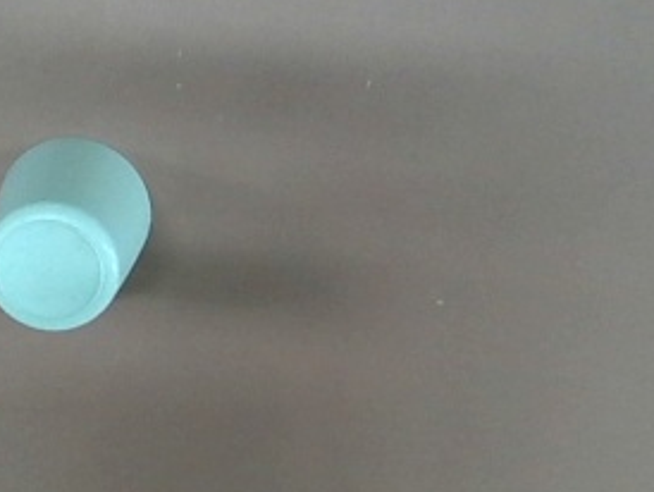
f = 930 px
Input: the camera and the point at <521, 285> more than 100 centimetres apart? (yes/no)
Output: no
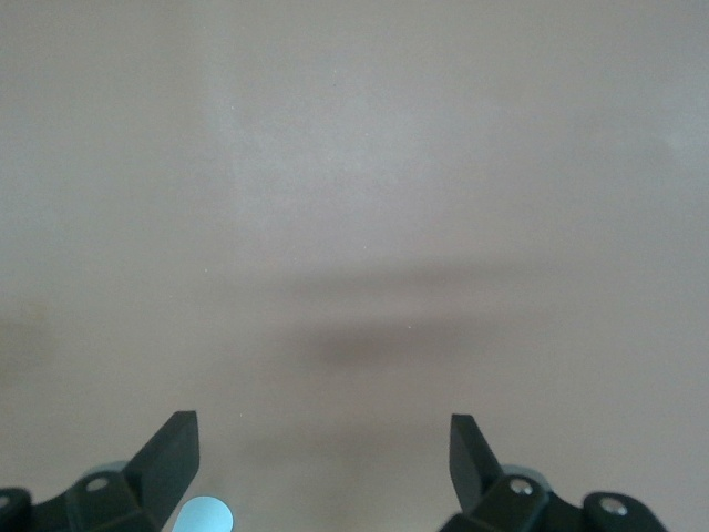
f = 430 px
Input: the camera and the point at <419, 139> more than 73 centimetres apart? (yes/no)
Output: no
